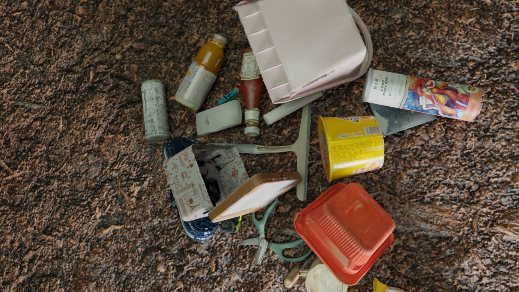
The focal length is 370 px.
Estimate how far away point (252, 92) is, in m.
0.82
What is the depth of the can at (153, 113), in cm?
92.1
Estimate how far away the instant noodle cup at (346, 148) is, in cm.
75.7
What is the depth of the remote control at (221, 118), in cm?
86.8
